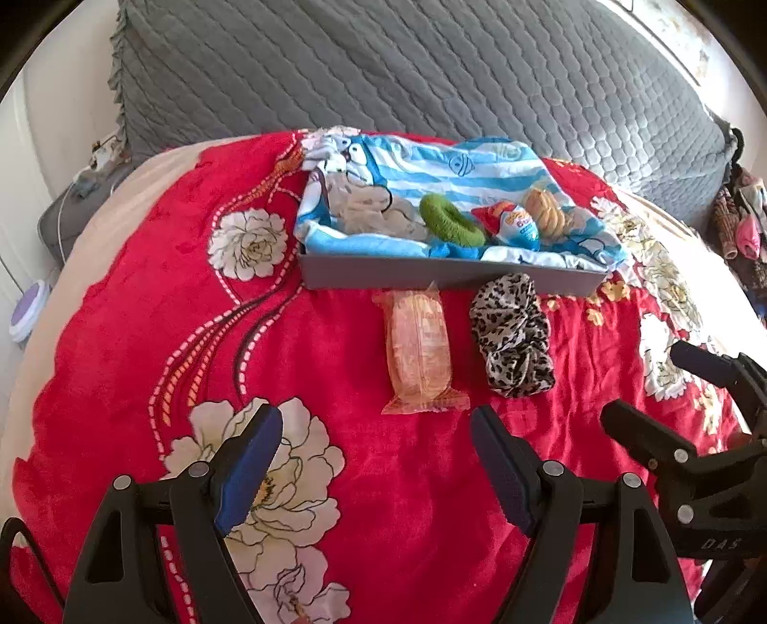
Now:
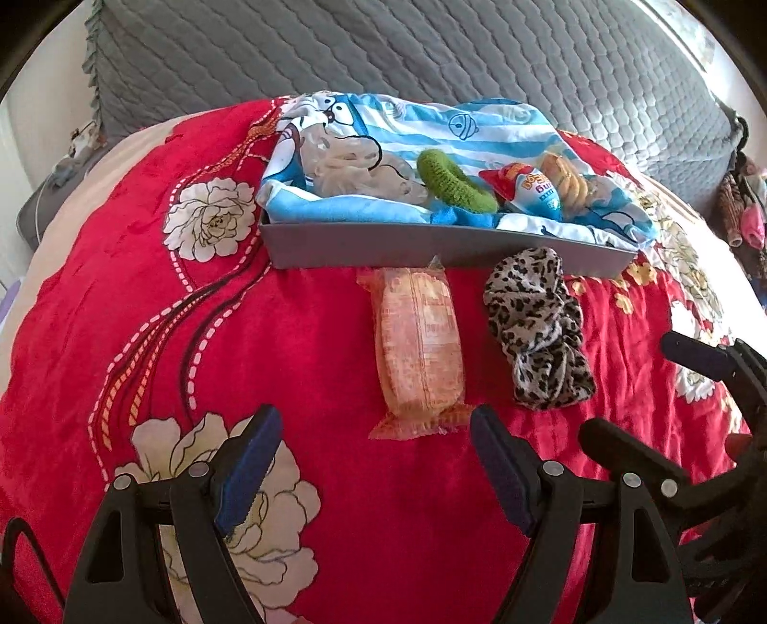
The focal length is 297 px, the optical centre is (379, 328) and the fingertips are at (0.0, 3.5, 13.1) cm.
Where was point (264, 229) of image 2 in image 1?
[300, 258]
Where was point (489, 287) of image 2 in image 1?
[474, 305]
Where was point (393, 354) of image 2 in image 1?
[399, 353]
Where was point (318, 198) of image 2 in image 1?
[344, 236]
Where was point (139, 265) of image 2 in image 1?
[188, 280]
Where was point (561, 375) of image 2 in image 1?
[524, 369]
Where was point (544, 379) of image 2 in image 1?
[510, 371]
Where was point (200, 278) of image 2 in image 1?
[244, 293]
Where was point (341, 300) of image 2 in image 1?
[361, 314]
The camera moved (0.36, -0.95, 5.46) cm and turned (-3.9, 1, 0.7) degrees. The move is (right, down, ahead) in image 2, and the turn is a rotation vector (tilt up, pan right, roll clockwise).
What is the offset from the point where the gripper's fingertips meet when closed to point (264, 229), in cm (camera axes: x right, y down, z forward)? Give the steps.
In image 1: (300, 258)
Lens distortion: too large to triangulate
Depth ≈ 15.7 cm
Right of the camera ≈ -6.7 cm
Down from the camera ≈ -5.8 cm
From the fingertips = (right, down, depth) - fingertips = (-6.7, -5.8, 15.7) - (0.0, 3.5, 13.1) = (-6.7, -9.3, 2.6) cm
Is that point where the fingertips would close? no
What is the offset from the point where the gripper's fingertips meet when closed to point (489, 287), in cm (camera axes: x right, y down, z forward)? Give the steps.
In image 1: (474, 305)
Lens distortion: too large to triangulate
Depth ≈ 17.1 cm
Right of the camera ≈ 6.7 cm
Down from the camera ≈ -2.5 cm
From the fingertips = (right, down, depth) - fingertips = (6.7, -2.5, 17.1) - (0.0, 3.5, 13.1) = (6.7, -6.0, 4.0) cm
Is that point where the fingertips would close? no
